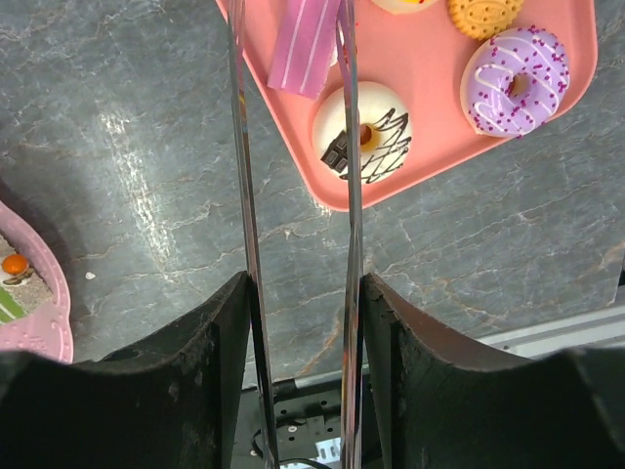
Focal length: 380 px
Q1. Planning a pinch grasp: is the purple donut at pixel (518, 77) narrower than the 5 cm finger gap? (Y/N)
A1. N.

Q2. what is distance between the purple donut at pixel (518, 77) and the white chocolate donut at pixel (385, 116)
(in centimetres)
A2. 9.8

